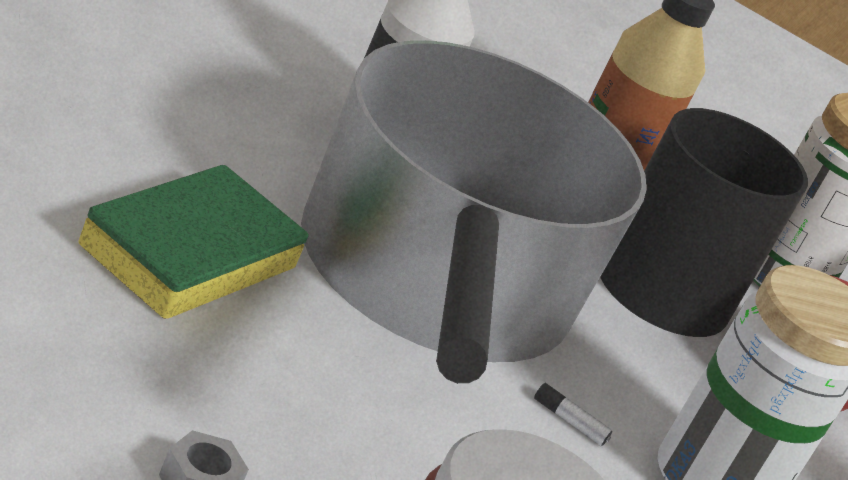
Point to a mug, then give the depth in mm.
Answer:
[704,222], 1086 mm

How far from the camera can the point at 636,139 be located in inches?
47.25

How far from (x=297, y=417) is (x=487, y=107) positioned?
0.889 feet

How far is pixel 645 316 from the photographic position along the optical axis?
1.124 m

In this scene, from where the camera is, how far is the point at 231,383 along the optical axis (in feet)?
3.074

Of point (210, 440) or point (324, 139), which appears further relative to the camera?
point (324, 139)

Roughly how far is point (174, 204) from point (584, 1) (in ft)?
1.811

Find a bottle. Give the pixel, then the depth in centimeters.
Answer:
(654,73), 117.6 centimeters

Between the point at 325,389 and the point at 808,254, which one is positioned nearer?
the point at 325,389

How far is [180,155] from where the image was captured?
1082mm

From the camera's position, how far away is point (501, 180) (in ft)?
3.761

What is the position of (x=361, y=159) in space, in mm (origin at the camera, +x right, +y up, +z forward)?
(-33, 42, 1002)

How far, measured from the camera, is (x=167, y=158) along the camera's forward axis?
1075 millimetres

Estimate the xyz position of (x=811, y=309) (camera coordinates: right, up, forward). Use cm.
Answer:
(18.9, -3.4, 94.0)

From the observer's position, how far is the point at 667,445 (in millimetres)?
1000

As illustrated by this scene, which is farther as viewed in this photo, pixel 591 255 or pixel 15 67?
pixel 15 67

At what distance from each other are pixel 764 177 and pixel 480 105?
0.577ft

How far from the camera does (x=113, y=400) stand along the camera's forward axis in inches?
35.22
